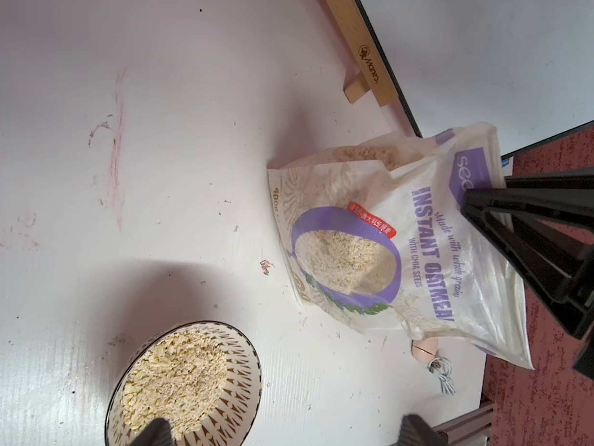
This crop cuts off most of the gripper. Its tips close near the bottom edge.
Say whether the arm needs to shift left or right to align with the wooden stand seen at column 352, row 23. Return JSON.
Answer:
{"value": "right"}
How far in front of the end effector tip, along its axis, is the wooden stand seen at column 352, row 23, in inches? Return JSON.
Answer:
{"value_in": 11.7}
